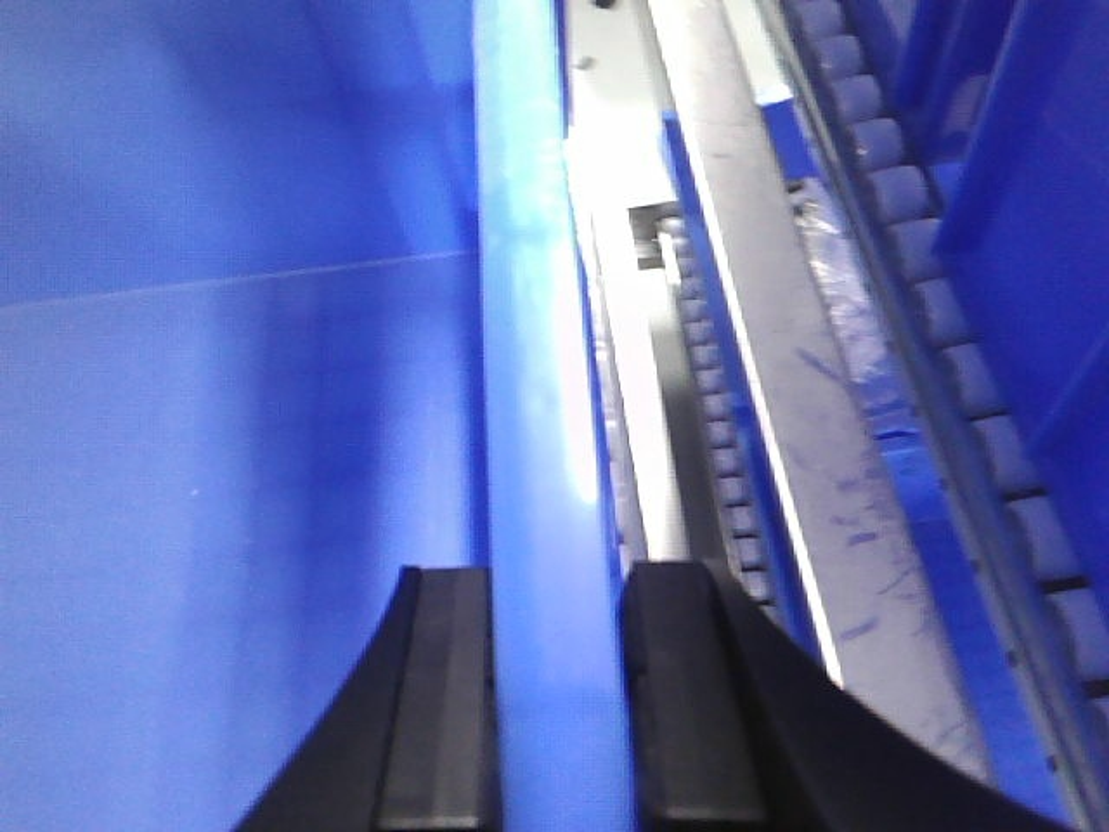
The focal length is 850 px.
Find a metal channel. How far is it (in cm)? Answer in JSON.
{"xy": [879, 631], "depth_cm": 27.1}
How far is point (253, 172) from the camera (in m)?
0.26
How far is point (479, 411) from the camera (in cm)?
28.7
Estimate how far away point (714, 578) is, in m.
0.10
